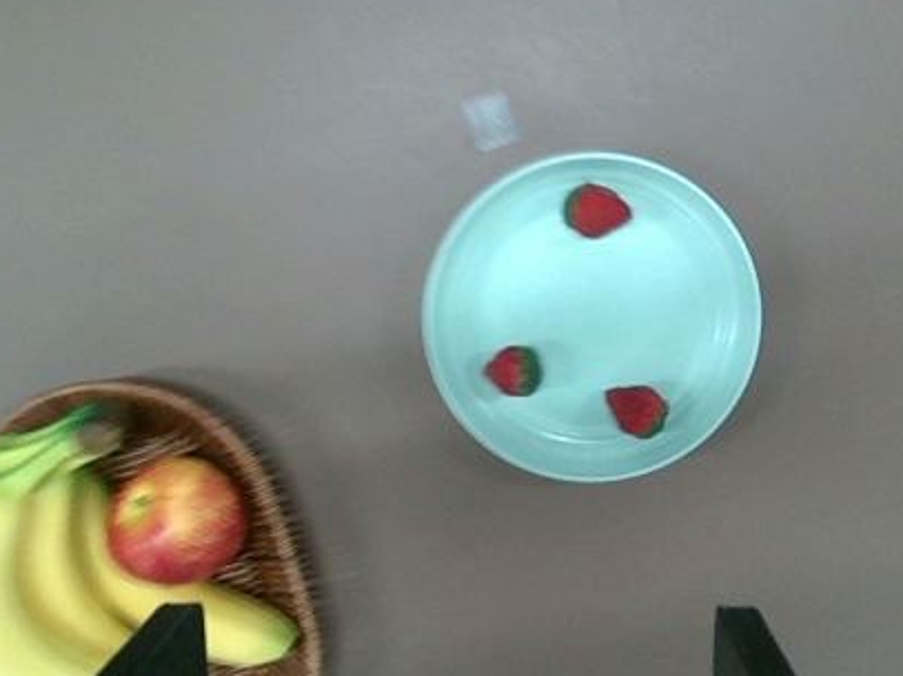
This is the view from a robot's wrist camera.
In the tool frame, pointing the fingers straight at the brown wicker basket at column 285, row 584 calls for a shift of 14 cm to the left and 15 cm down.
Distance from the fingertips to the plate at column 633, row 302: 37 cm.
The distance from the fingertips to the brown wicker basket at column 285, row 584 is 42 cm.
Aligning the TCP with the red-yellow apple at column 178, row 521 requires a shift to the left.
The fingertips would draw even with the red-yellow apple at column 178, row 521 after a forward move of 32 cm.
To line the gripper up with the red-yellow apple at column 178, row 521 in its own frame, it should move 18 cm to the left and 9 cm down.
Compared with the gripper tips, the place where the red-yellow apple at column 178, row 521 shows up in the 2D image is higher.
